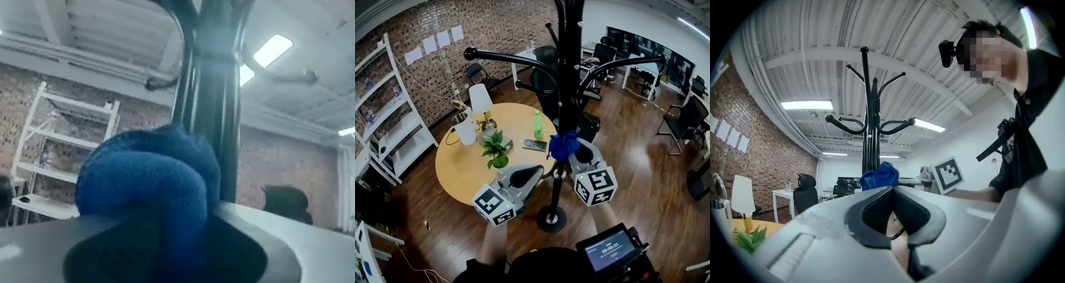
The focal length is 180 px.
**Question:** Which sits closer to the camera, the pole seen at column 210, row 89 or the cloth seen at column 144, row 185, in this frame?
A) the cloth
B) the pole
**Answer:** A

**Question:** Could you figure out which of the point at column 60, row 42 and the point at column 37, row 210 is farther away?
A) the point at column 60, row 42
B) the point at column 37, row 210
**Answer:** A

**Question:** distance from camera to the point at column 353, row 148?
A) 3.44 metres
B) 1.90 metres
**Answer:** A

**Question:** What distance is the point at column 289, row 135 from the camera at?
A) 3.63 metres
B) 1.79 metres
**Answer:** A

